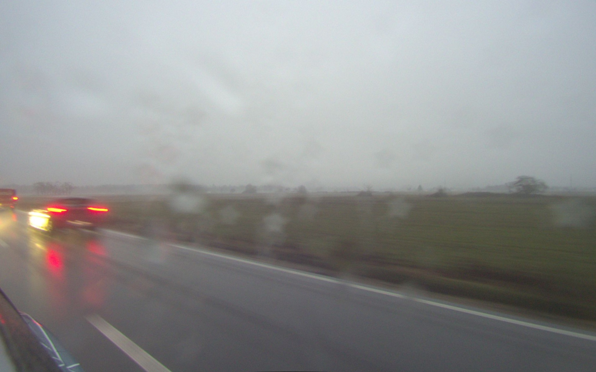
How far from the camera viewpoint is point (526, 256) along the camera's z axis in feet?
38.2

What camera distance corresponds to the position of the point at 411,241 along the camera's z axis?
15592 mm

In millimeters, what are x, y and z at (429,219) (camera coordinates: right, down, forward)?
(12312, 3071, 28040)

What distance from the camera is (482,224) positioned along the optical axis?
2350cm

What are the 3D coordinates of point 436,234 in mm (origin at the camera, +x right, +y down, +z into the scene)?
(8338, 2803, 18077)

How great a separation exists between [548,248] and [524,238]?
12.7ft

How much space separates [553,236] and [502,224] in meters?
6.89

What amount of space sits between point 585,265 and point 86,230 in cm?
1594

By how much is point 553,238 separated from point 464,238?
4.46 meters

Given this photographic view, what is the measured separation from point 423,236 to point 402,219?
12214 mm

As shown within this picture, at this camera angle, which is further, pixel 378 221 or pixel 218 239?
pixel 378 221

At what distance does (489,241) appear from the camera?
15.3 meters

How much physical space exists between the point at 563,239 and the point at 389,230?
8545 millimetres

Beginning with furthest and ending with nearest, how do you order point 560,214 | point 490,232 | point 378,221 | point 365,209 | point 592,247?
1. point 365,209
2. point 560,214
3. point 378,221
4. point 490,232
5. point 592,247

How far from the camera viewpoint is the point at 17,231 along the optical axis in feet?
42.3

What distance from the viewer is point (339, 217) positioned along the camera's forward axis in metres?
30.7

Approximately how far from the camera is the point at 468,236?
54.8ft

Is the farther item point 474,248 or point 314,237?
point 314,237

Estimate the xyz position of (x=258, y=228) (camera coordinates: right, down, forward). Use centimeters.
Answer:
(-256, 308, 2286)

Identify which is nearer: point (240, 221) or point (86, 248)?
point (86, 248)

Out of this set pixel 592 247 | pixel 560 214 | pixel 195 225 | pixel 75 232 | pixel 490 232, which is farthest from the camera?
pixel 560 214

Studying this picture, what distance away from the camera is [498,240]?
15331 mm

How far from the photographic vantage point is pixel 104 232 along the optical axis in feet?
32.0
